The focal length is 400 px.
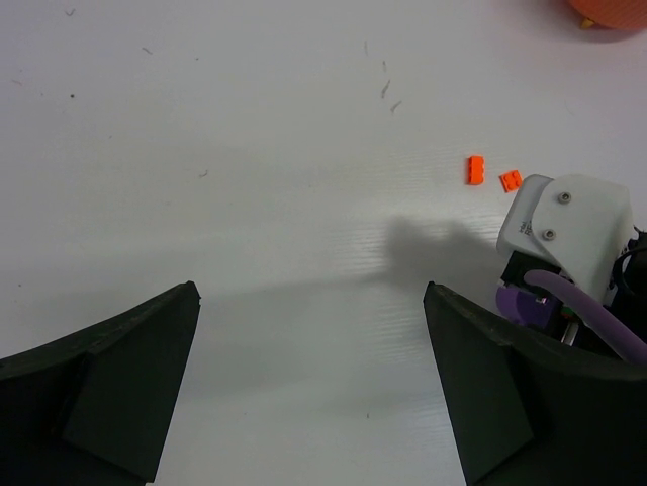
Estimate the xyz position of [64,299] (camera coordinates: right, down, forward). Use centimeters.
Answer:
(-20.8, 4.4, 31.0)

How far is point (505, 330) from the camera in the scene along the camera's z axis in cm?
9.5

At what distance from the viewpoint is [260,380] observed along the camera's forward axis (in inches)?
12.57

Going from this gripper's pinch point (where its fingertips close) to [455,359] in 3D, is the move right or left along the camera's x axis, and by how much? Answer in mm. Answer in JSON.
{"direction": "right", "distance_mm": 44}

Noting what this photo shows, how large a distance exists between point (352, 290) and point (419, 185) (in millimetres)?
105

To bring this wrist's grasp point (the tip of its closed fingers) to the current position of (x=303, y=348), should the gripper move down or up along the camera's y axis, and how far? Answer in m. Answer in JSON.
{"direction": "down", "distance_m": 0.067}

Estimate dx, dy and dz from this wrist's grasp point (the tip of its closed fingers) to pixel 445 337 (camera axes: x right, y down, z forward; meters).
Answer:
(0.044, 0.011, -0.024)

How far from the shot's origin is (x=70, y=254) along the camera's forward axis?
0.313 meters

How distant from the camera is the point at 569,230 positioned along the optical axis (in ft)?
0.589

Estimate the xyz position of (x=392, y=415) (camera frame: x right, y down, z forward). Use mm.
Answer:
(54, 142, 326)

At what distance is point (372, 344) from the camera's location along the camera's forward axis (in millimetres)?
328

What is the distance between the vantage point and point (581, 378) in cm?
5.9

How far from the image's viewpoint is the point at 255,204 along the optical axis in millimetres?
326

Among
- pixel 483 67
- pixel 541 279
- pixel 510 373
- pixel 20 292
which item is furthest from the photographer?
pixel 483 67

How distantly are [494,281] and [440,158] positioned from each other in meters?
0.116

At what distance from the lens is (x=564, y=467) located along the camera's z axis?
67 mm

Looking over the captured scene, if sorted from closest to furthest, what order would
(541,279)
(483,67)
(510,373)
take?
(510,373)
(541,279)
(483,67)

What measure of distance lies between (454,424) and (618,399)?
0.075 meters

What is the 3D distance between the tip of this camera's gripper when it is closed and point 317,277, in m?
0.178

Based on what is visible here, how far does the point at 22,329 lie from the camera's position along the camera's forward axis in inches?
12.09

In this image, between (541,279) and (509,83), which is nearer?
(541,279)

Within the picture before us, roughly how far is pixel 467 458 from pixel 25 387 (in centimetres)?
10.3

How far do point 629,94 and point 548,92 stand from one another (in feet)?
0.253

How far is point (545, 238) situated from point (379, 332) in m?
0.175

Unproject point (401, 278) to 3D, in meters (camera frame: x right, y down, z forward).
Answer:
(0.062, 0.030, 0.333)

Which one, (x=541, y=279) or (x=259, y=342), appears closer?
(x=541, y=279)

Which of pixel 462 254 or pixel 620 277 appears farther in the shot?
pixel 462 254
